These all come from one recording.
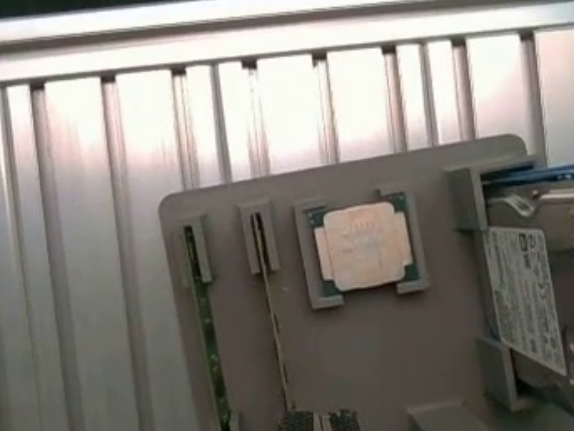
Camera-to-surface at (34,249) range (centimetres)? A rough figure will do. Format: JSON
{"estimate_cm": 36}
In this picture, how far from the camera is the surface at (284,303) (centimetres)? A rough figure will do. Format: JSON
{"estimate_cm": 36}
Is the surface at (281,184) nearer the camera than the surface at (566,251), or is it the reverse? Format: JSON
{"estimate": "surface at (566,251)"}
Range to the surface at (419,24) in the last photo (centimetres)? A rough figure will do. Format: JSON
{"estimate_cm": 38}
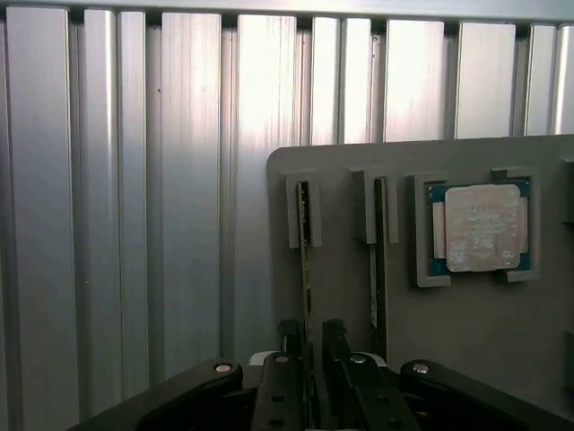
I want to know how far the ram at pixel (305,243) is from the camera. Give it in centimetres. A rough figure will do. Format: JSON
{"estimate_cm": 17}
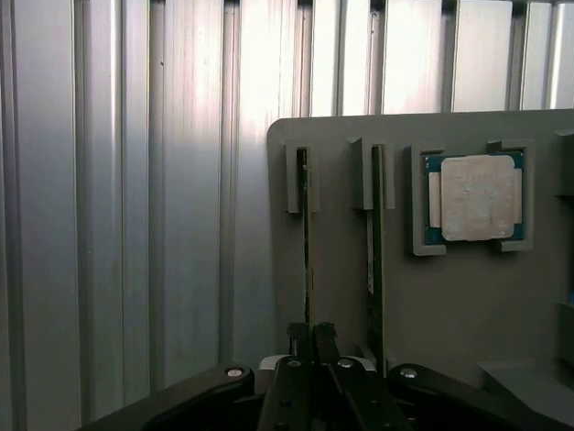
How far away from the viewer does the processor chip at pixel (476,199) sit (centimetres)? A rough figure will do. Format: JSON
{"estimate_cm": 18}
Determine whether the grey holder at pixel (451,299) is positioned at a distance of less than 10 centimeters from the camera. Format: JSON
{"estimate": false}
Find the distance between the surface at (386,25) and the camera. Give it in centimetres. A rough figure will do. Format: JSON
{"estimate_cm": 20}
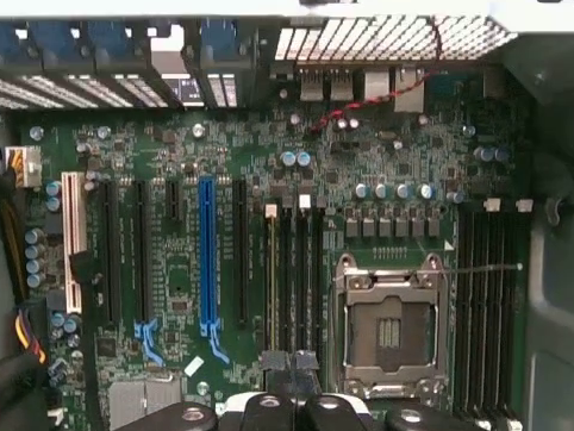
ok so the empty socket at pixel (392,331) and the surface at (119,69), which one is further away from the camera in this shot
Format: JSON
{"estimate": "empty socket at pixel (392,331)"}
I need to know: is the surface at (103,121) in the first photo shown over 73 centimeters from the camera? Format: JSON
{"estimate": false}
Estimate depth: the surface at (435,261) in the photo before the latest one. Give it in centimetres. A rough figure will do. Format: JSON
{"estimate_cm": 20}
